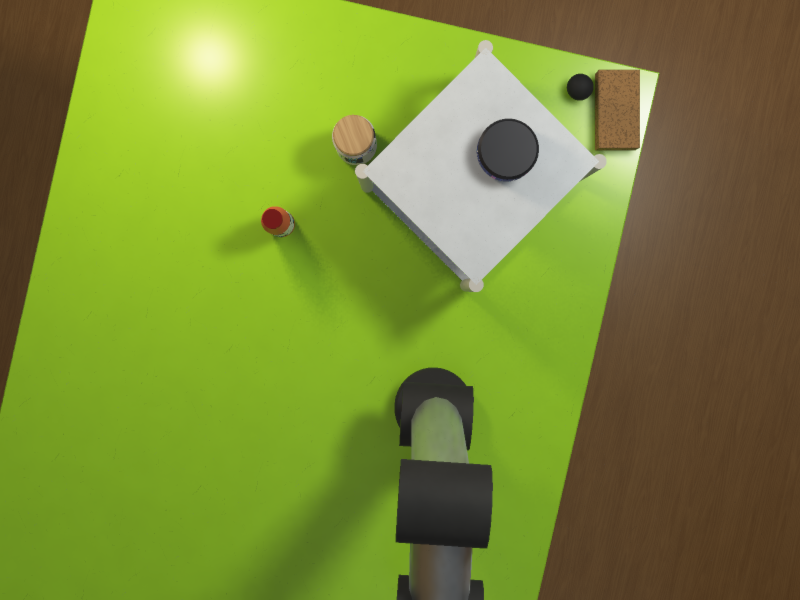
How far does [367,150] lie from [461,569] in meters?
0.69

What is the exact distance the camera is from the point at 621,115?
1755mm

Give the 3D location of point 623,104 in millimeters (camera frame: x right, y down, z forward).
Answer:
(357, -312, 1755)

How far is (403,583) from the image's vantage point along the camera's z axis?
4.409ft

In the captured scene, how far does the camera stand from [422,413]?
5.102 feet

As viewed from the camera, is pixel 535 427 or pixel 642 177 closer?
pixel 535 427

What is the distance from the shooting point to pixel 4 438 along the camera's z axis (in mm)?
1796

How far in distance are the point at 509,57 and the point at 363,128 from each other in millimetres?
294

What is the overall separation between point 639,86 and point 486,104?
13.07 inches

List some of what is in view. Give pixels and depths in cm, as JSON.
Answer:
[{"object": "jar", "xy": [354, 139], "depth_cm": 167.1}, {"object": "box", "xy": [617, 110], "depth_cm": 175.5}]

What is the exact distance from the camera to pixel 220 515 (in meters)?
1.80

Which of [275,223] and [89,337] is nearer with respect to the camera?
[275,223]

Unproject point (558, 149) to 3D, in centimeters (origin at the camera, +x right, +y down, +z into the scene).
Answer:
(22.5, -21.3, 155.9)

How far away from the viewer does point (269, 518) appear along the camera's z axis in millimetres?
1798

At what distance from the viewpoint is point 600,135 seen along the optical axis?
5.760ft

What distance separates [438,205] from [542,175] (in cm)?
15.3

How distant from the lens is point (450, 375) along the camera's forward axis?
5.773ft

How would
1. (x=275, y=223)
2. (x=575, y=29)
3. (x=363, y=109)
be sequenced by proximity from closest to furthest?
(x=275, y=223) → (x=363, y=109) → (x=575, y=29)
